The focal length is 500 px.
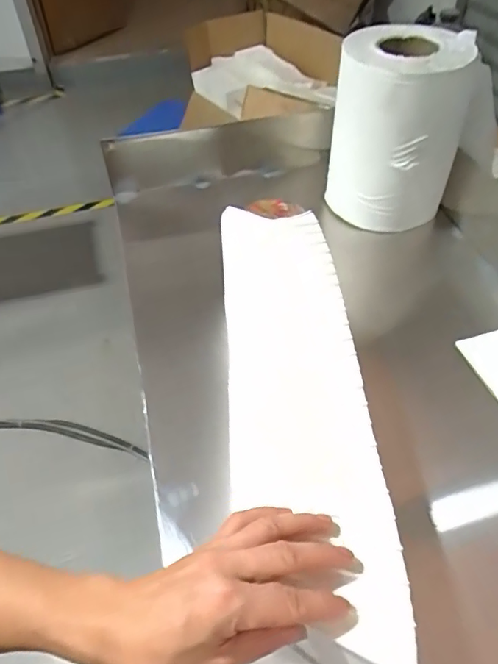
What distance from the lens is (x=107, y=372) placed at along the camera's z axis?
80.98 inches

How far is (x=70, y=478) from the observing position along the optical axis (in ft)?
5.059

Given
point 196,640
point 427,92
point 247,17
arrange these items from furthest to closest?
point 247,17, point 427,92, point 196,640

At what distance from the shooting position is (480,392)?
790 mm

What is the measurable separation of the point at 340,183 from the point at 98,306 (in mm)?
1526

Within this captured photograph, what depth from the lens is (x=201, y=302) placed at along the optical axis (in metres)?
1.135

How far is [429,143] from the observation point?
668 millimetres

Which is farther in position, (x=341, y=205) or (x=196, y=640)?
(x=341, y=205)

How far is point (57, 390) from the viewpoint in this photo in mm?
2065

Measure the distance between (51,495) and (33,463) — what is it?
115mm

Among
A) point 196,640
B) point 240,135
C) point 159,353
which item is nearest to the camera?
point 196,640

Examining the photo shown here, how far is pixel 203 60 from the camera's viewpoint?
2527mm

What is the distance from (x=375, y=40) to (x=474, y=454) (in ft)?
2.029

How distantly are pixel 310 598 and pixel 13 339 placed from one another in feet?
6.879

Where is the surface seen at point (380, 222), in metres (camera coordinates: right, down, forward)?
(0.193, -0.161, 0.739)

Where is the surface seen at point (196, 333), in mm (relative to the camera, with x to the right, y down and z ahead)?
(-125, 3, 1205)

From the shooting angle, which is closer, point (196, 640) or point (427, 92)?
point (196, 640)

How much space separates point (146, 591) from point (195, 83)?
229.6 centimetres

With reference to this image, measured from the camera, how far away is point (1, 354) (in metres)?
2.102

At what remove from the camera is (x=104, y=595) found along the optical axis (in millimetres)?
303

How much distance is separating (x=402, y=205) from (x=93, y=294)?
5.364ft

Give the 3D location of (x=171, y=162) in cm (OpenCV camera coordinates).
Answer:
(-12.5, -27.2, 80.4)

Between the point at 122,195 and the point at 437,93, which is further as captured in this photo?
the point at 122,195
